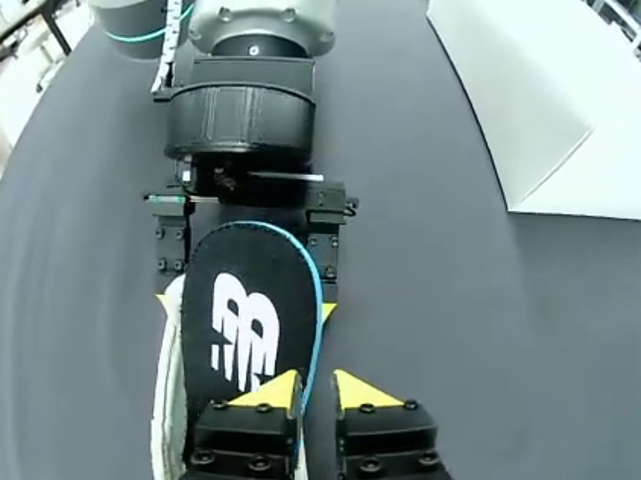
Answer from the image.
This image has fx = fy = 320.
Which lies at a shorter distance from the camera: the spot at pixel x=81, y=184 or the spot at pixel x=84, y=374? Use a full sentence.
Looking at the spot at pixel x=81, y=184 and the spot at pixel x=84, y=374, what sits nearer the lens is the spot at pixel x=84, y=374.
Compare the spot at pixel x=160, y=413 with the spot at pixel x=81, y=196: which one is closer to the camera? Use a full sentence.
Between the spot at pixel x=160, y=413 and the spot at pixel x=81, y=196, the one closer to the camera is the spot at pixel x=160, y=413.
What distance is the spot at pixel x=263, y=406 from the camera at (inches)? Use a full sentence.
The depth of the spot at pixel x=263, y=406 is 3.2in.
